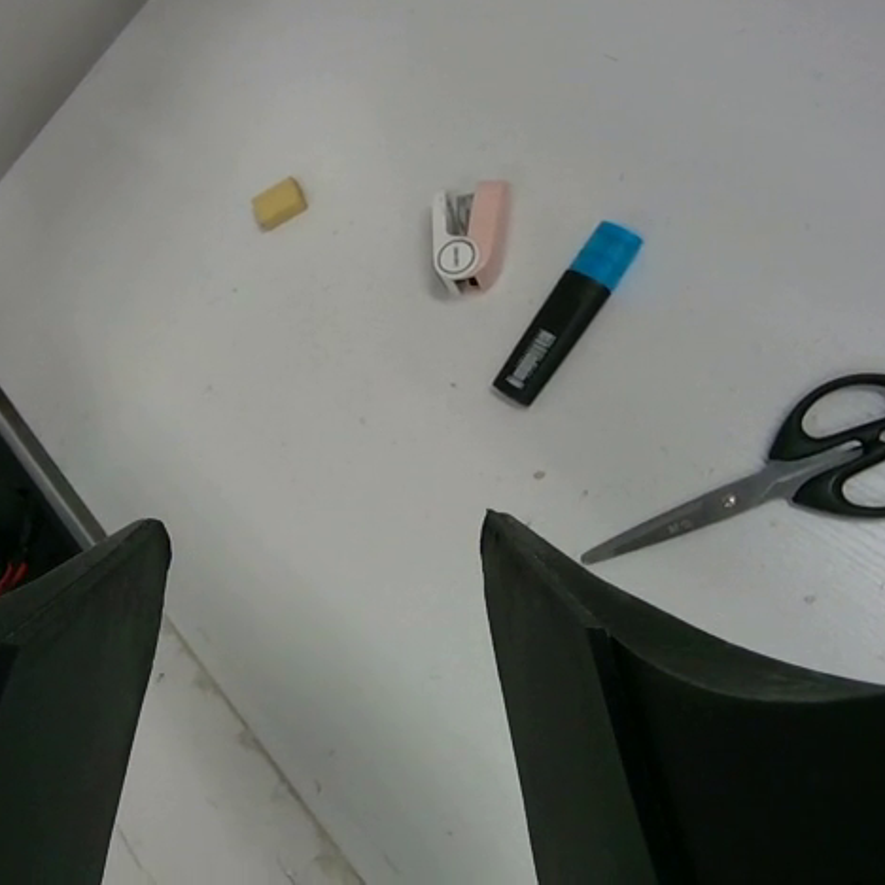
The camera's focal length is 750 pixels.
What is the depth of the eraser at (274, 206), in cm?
49.5
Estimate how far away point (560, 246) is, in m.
0.413
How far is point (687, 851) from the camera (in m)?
0.064
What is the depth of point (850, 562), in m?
0.316
